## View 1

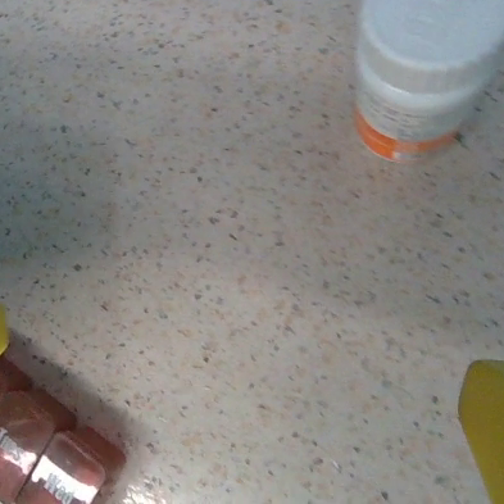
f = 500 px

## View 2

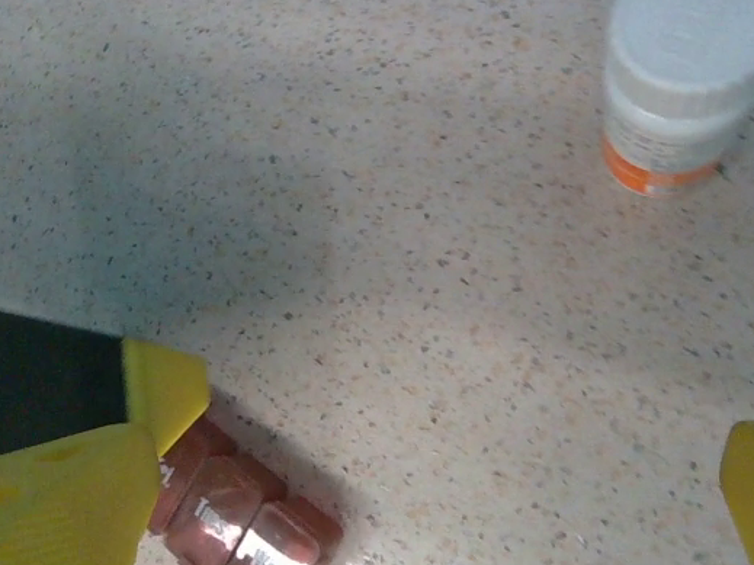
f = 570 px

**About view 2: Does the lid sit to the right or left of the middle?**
Right.

